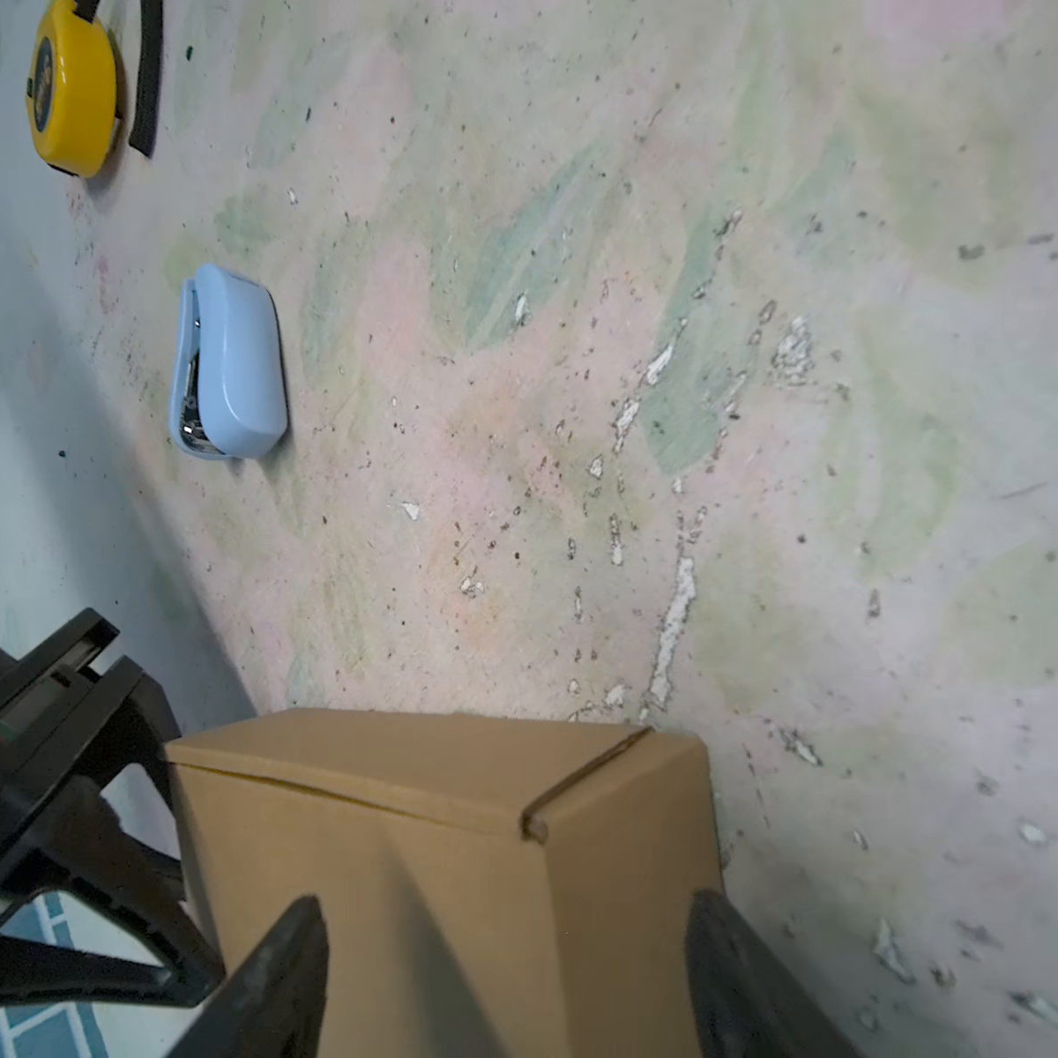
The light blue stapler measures 4.0 cm across.
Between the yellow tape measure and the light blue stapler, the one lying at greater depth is the yellow tape measure.
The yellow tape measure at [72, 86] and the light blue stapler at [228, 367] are 17.3 cm apart.
